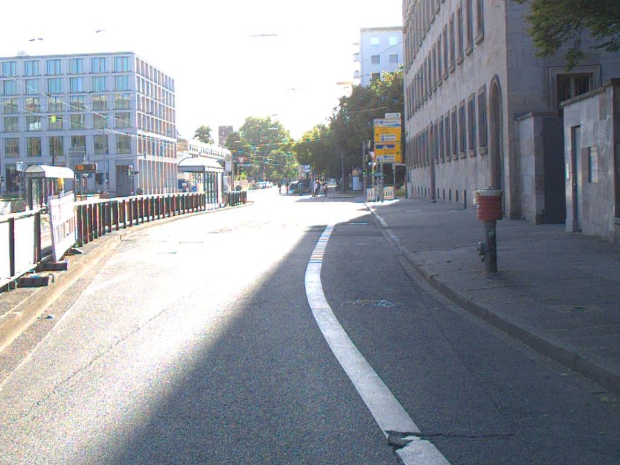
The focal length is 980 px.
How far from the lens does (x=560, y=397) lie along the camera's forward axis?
24.6ft

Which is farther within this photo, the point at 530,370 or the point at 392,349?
the point at 392,349

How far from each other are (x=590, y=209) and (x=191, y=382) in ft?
57.0

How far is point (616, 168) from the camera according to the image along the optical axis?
21.0m

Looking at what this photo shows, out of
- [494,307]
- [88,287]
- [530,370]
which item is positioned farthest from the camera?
[88,287]

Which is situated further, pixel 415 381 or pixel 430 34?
pixel 430 34

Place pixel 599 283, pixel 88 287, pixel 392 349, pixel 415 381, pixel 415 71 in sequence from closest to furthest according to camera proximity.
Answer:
pixel 415 381, pixel 392 349, pixel 599 283, pixel 88 287, pixel 415 71

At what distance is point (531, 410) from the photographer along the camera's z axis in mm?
7151

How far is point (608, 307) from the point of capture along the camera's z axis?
1085 centimetres

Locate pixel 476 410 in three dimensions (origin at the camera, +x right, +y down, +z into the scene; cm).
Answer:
(117, 119, 704)

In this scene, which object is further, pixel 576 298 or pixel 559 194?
pixel 559 194

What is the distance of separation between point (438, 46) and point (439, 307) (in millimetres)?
43812

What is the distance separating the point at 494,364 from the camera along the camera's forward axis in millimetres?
8793

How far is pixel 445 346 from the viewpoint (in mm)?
9574

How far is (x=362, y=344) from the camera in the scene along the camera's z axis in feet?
31.1

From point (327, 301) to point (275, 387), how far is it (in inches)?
209

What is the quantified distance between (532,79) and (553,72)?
70 cm

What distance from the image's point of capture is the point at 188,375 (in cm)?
797

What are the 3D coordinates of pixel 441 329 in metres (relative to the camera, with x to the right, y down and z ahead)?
(1.40, 0.99, 10.68)

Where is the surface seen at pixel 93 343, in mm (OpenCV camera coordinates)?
(-2123, 1039, 9511)

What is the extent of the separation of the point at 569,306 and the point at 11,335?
6.00 meters

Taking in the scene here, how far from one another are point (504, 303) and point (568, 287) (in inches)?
51.2

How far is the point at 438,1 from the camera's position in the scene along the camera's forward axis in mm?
53192
